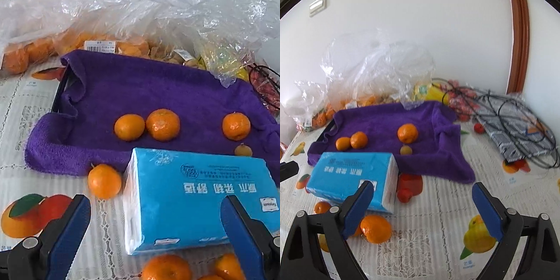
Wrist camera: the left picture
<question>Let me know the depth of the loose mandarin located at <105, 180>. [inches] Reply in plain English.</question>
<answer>Relative to the camera, the loose mandarin located at <105, 180> sits at a depth of 7.9 inches.</answer>
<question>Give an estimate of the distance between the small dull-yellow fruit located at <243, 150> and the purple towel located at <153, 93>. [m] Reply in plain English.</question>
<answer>Straight-line distance, the small dull-yellow fruit located at <243, 150> to the purple towel located at <153, 93>: 0.166 meters.</answer>
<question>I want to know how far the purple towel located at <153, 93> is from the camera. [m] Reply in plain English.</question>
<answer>The z-distance from the camera to the purple towel located at <153, 93> is 0.349 meters.</answer>
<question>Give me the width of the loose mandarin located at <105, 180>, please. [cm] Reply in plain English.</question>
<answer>To fit around the loose mandarin located at <105, 180>, the fingers should spread 3.4 centimeters.</answer>
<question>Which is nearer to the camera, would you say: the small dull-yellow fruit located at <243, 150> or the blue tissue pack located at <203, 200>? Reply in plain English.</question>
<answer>Of the small dull-yellow fruit located at <243, 150> and the blue tissue pack located at <203, 200>, nearest the camera position is the blue tissue pack.</answer>
